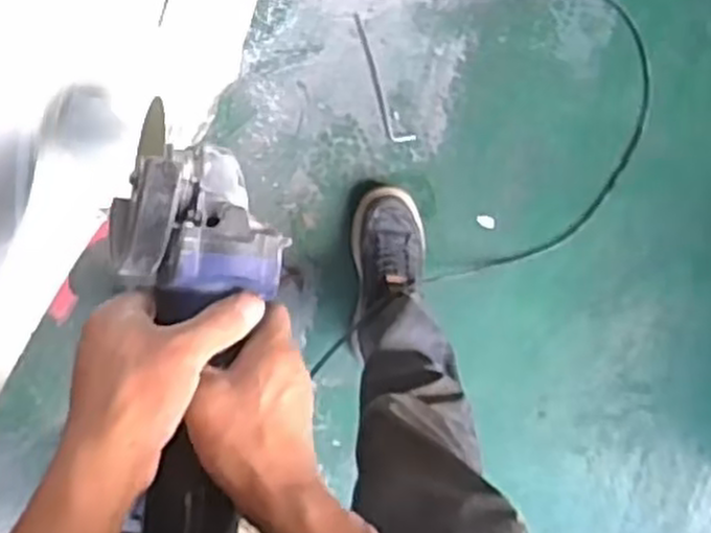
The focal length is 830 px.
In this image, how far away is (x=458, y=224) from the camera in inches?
52.22

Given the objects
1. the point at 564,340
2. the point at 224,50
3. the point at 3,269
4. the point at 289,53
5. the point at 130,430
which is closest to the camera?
the point at 130,430

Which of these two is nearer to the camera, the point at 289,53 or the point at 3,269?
the point at 3,269

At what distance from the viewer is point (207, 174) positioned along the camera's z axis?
1.595 feet

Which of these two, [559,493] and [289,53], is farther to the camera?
[559,493]

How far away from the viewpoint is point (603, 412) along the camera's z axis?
4.608 ft

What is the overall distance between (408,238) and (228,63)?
72.7 centimetres

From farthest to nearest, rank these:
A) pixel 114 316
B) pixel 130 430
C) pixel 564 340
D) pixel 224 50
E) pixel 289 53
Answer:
pixel 564 340
pixel 289 53
pixel 224 50
pixel 114 316
pixel 130 430

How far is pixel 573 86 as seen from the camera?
4.429 ft

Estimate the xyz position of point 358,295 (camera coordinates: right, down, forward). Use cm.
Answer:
(0.0, 4.0, 127.6)

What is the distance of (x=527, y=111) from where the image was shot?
4.381 ft

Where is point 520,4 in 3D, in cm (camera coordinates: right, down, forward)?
(26.4, -42.7, 133.1)

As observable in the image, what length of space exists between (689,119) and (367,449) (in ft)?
2.796

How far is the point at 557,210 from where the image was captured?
136.6cm

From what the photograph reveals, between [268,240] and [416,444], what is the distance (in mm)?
389

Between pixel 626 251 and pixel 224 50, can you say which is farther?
pixel 626 251

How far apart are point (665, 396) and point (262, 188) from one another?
2.393 feet

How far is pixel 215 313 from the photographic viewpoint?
47.2 cm

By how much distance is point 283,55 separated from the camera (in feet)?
4.064

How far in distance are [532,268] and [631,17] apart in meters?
0.439

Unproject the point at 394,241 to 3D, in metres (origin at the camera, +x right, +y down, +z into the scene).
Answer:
(0.055, -0.040, 1.246)

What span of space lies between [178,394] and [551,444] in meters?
1.044

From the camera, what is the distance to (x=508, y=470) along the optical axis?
1381mm
